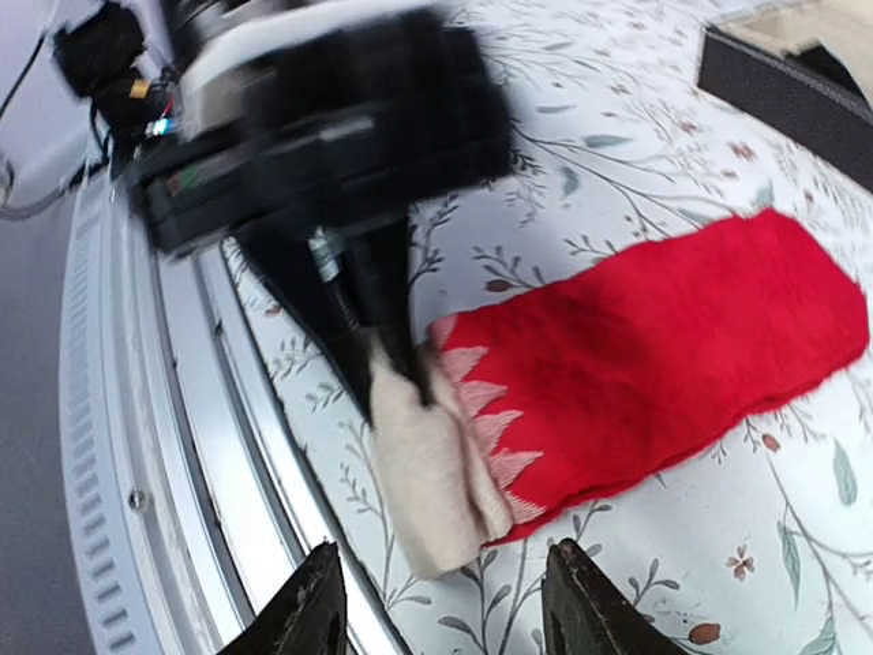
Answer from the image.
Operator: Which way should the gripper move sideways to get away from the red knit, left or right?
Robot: left
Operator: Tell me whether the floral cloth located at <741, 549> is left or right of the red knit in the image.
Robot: right
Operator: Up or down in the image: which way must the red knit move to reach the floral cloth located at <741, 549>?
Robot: down
